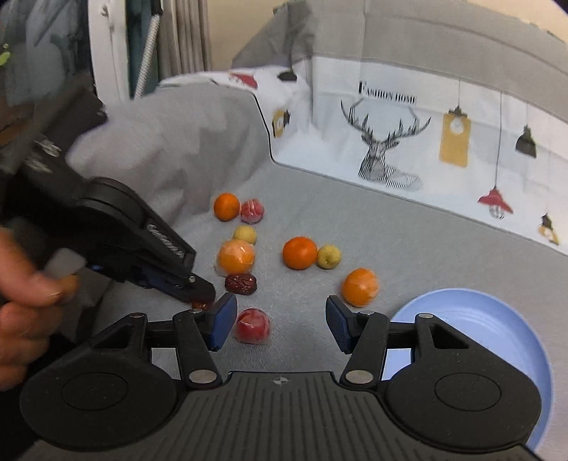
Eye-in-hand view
Q: So how far is the bunched grey cover located at x=170, y=149 from the red wrapped fruit located at x=253, y=325?
A: 21.9 cm
Q: how far apart the light blue plate located at x=479, y=319 and the yellow fruit located at x=328, y=257
A: 18.1 cm
Q: how far is the spot at pixel x=257, y=257 from the spot at pixel x=143, y=439 in real life
A: 27.3 cm
Q: The spot at pixel x=104, y=207 or the bunched grey cover located at x=170, y=149: which one is nearer the camera?
A: the spot at pixel x=104, y=207
Q: Is the yellow fruit located at x=328, y=257 more distant from the camera than 50 cm? (Y/N)
A: N
